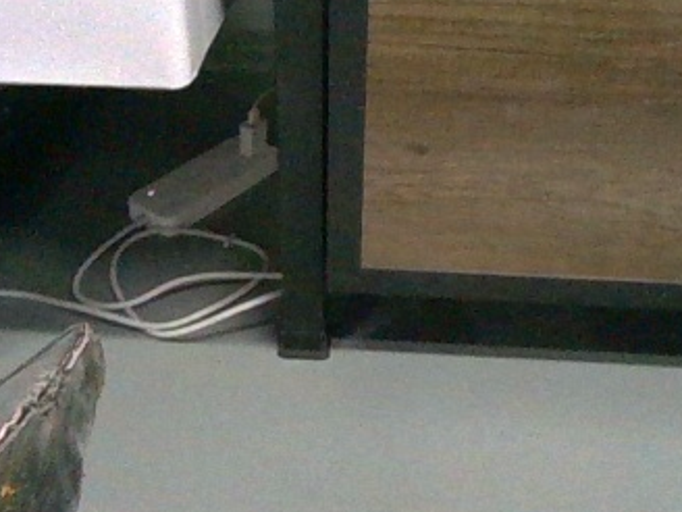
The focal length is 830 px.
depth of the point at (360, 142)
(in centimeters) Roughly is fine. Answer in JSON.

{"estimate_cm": 70}

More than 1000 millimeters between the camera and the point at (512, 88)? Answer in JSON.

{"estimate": false}

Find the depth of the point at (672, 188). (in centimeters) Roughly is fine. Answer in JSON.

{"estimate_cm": 70}

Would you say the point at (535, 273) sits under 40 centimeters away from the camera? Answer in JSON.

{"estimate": false}

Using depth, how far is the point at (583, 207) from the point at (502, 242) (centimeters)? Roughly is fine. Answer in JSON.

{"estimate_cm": 8}

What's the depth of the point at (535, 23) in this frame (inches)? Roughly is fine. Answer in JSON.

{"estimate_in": 24}

